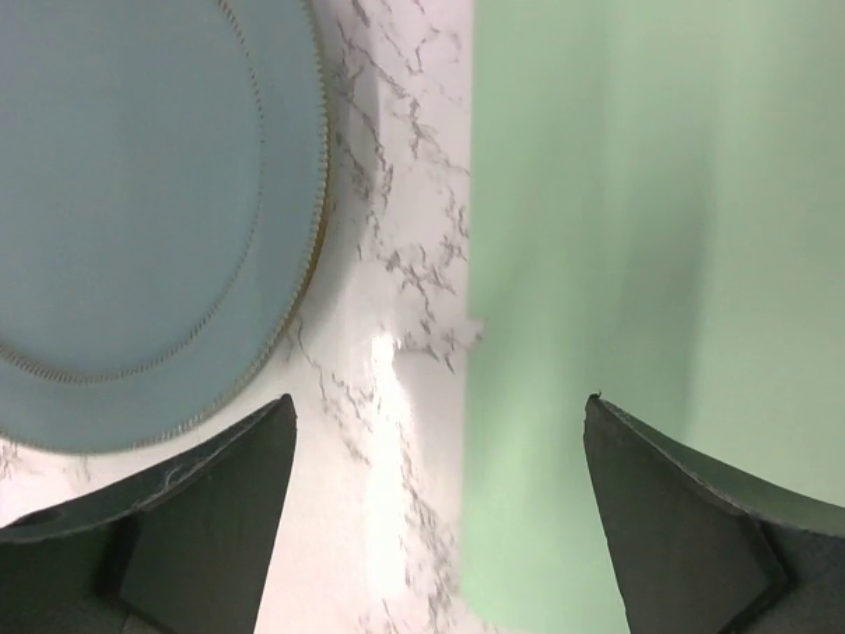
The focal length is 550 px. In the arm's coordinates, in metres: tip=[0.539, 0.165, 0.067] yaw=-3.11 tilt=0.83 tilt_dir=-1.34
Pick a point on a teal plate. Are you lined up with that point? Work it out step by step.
Teal plate: pixel (162, 122)
Going straight down, the gripper lands at: (464, 390)
Gap right in the image: about -0.107 m
Gap up in the image: about 0.095 m
Image right, in the arm's axes = (cos(yaw), sin(yaw)) = (cos(-3.11), sin(-3.11)) = (-1.000, -0.032)
Image up, in the arm's axes = (-sin(yaw), cos(yaw)) = (0.032, -1.000)
Move = gap right * image right + gap up * image up = -0.107 * (-1.000, -0.032) + 0.095 * (0.032, -1.000) = (0.110, -0.092) m
New position = tip + move = (0.539, 0.165) + (0.110, -0.092) = (0.649, 0.073) m
Length of the move = sqrt(0.110^2 + (-0.092)^2) = 0.143 m
Lined up (within 0.02 m)? 0.143 >= 0.02, so no
